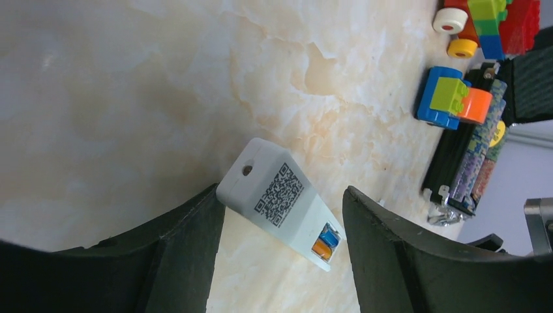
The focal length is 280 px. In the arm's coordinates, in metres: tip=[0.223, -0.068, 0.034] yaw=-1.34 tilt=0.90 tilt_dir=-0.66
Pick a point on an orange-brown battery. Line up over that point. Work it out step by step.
Orange-brown battery: pixel (321, 249)
Where the gripper would land: (281, 193)
Error right in the image ≈ 0.046 m
Error up in the image ≈ -0.065 m
Image right, in the arm's axes = (cos(yaw), sin(yaw)) = (cos(-1.34), sin(-1.34)) = (0.229, -0.973)
Image up, in the arm's axes = (-sin(yaw), cos(yaw)) = (0.973, 0.229)
Move = error right × image right + error up × image up = 0.046 × (0.229, -0.973) + (-0.065) × (0.973, 0.229) = (-0.053, -0.060) m
New position = tip + move = (0.223, -0.068) + (-0.053, -0.060) = (0.170, -0.128) m
Distance to move = √((-0.053)² + (-0.060)²) = 0.080 m
Lined up already (within 0.02 m)? 0.080 ≥ 0.02, so no
